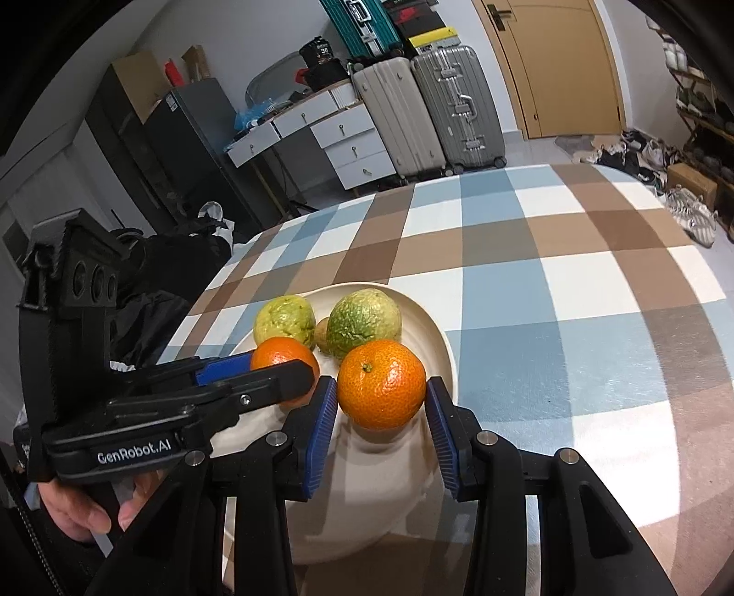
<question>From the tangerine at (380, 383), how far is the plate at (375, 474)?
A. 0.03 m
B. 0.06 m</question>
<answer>B</answer>
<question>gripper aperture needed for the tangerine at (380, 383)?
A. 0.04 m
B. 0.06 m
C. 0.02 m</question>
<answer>A</answer>
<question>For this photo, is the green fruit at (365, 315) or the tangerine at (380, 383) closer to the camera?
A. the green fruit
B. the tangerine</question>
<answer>B</answer>
